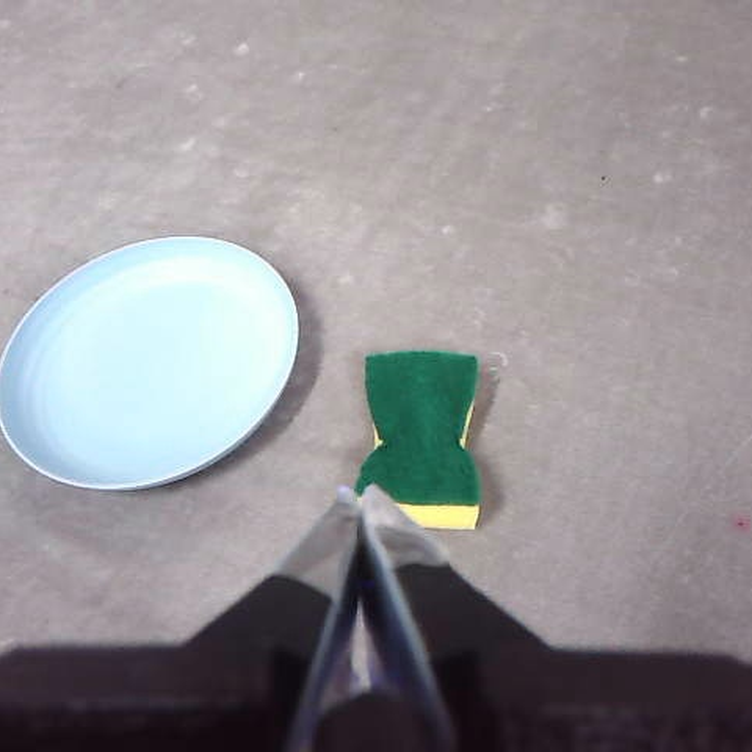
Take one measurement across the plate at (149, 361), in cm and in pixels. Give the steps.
True size: about 19.9 cm
Edges: (5, 434), (288, 293)
Size in pixels = sqrt((288 - 5)^2 + (434 - 293)^2) = 316 px
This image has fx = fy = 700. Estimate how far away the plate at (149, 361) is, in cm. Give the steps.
Depth = focal length * true size / size in pixels = 700 * 19.9 / 316 = 44.1 cm
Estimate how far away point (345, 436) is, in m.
0.437
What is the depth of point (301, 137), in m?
0.603
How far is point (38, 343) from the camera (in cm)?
48.8
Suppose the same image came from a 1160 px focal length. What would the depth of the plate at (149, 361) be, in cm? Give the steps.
Depth = focal length * true size / size in pixels = 1160 * 19.9 / 316 = 73.1 cm
